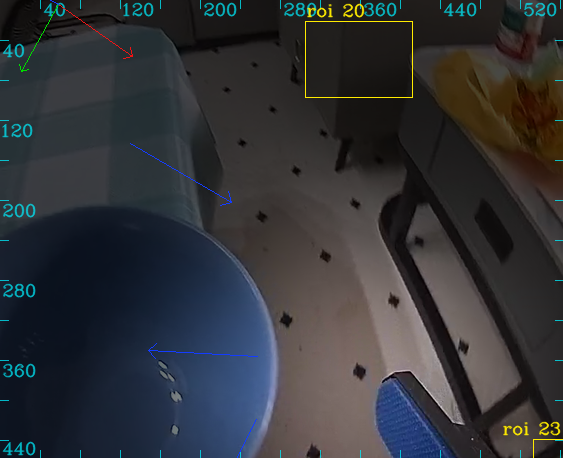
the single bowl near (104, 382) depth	23.9 centimeters
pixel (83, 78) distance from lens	46.0 centimeters
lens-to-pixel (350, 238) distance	89.6 centimeters
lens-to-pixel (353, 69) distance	77.6 centimeters
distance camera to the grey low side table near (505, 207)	51.5 centimeters
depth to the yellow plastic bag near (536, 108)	55.1 centimeters
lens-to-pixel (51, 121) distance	41.0 centimeters
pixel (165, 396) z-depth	23.1 centimeters
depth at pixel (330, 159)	103.6 centimeters
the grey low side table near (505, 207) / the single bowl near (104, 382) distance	47.6 centimeters
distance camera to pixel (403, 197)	78.5 centimeters
